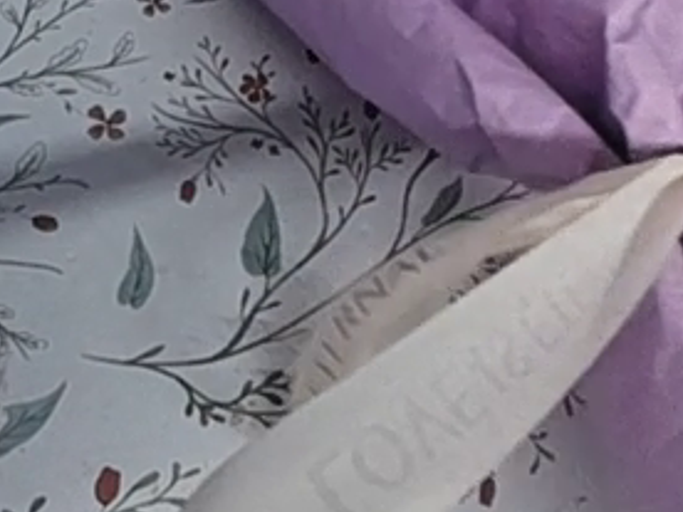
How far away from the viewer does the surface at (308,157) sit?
11.9 inches
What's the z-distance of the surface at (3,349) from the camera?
9.3 inches
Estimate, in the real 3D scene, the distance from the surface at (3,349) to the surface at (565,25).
7.4 inches
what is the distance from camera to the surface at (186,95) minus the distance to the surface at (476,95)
2.4 inches
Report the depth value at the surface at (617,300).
6.7 inches
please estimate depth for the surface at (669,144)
8.7 inches
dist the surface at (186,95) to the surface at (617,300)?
6.9 inches
